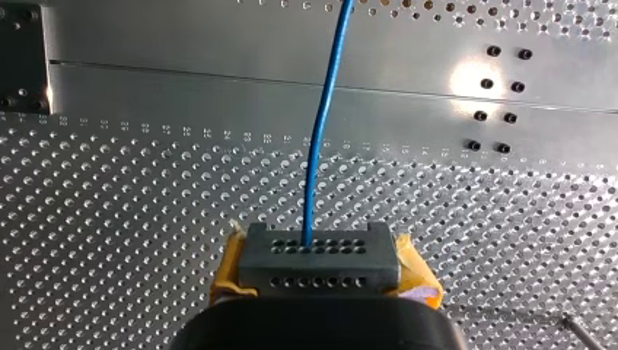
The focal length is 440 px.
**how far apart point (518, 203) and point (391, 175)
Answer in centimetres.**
13.7

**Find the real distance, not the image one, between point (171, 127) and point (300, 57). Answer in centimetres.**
14.5

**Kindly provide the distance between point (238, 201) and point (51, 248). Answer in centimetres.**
20.8

